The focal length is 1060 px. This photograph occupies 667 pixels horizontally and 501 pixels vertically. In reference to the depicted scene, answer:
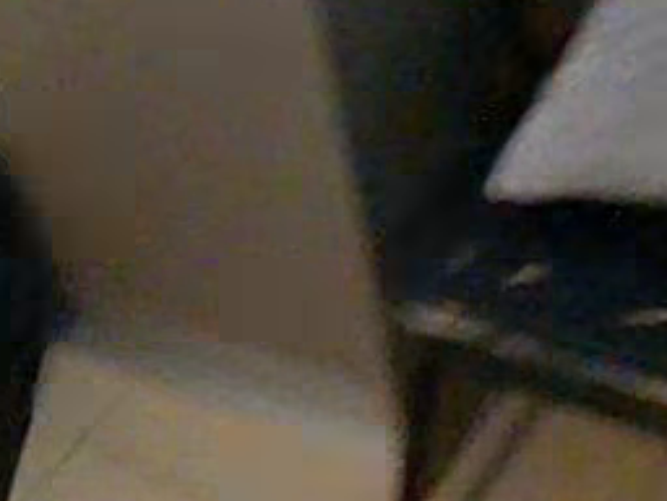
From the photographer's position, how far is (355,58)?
71.9cm

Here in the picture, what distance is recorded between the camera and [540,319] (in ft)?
2.043

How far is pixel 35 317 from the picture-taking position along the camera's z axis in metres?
0.094

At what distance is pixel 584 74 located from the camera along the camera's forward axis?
647 mm

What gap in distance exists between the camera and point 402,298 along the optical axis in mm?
660

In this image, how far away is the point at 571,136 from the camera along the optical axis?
0.632 m

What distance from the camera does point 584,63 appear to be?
2.148ft
